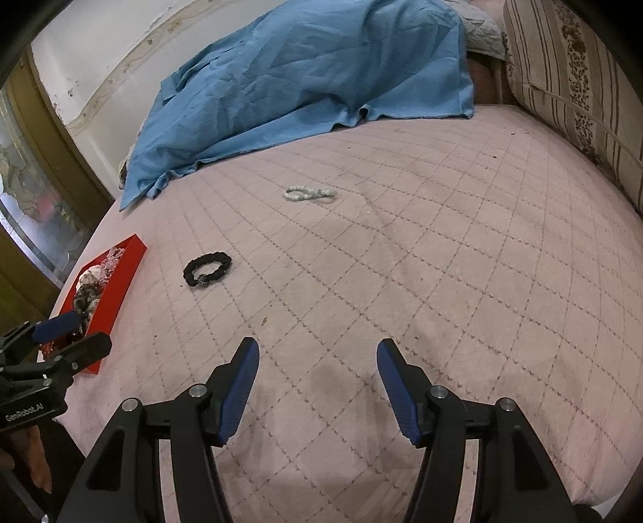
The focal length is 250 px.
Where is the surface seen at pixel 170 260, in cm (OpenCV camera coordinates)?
(-20.1, -2.3, 29.6)

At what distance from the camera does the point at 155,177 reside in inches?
21.73

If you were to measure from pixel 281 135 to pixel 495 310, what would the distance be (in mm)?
486

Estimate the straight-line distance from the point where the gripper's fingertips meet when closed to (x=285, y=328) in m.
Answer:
0.06

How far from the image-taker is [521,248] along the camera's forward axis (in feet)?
0.49

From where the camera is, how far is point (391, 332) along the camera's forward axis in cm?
15.3

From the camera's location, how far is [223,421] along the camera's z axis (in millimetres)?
64

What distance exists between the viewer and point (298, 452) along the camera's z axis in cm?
11.9

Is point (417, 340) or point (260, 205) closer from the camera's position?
point (417, 340)

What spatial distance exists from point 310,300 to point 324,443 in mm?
107

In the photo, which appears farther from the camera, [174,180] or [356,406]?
[174,180]

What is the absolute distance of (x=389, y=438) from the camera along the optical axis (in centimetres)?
11.1

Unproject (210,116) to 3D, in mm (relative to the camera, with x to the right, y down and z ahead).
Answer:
(-248, -374, 444)

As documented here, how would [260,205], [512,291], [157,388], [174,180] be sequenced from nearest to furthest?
[512,291]
[157,388]
[260,205]
[174,180]

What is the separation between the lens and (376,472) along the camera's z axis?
10.1 centimetres

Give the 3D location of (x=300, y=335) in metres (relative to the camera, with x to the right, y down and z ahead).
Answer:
(-0.012, 0.042, 0.173)

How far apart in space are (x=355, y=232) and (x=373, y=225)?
0.02 metres

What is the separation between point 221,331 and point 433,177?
0.27 m

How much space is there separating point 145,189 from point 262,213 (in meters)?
0.49

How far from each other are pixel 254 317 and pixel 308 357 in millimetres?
62

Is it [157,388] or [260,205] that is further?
[260,205]

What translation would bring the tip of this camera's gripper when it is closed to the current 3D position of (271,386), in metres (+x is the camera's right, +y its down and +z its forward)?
(-0.032, 0.037, 0.024)

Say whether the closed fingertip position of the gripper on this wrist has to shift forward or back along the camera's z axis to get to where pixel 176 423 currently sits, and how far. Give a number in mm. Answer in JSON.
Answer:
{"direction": "back", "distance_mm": 72}

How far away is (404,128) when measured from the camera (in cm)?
33.7

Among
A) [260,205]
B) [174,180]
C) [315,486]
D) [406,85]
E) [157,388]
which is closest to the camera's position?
[315,486]

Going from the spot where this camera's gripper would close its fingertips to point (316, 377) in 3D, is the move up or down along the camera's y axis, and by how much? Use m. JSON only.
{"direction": "down", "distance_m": 0.028}

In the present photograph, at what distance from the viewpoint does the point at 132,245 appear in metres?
0.32
